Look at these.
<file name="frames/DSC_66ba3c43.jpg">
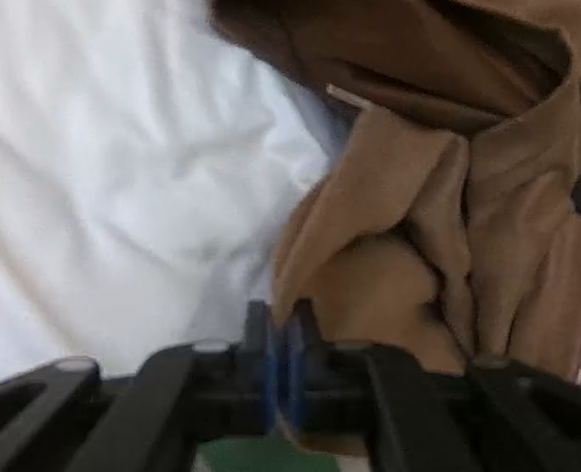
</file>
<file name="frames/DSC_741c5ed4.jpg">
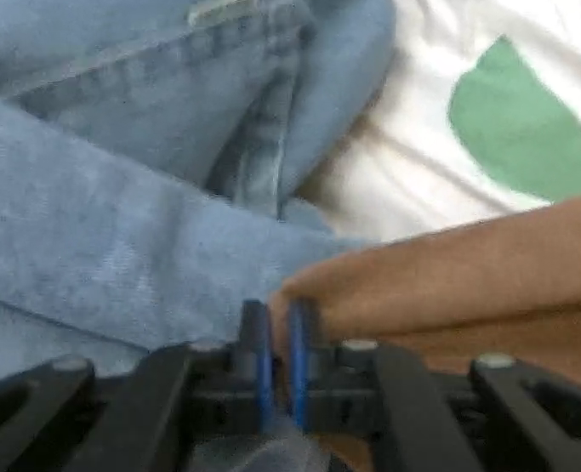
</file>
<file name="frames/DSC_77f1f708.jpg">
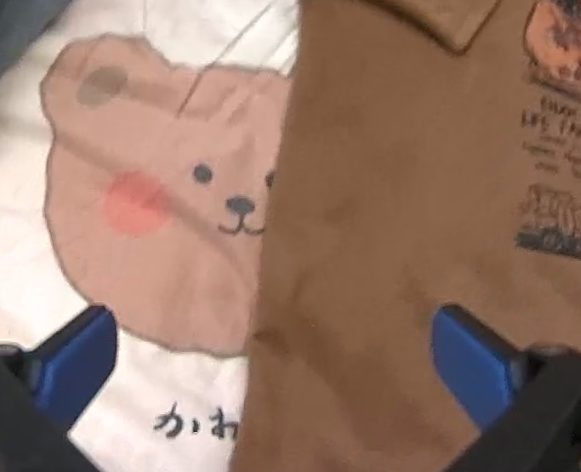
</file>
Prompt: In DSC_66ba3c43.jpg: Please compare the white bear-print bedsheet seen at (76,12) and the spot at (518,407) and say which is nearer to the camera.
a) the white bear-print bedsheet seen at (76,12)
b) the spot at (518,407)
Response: b) the spot at (518,407)

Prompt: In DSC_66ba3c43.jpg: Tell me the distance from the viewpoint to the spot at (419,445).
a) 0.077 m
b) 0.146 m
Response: a) 0.077 m

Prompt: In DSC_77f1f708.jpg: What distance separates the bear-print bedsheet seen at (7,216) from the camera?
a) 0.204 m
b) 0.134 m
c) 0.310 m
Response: c) 0.310 m

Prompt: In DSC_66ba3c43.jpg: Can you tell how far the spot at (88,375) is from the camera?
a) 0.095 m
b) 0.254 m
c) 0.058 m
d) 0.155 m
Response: a) 0.095 m

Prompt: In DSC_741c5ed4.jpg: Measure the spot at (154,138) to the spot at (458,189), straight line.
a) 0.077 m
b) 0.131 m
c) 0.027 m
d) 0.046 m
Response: b) 0.131 m

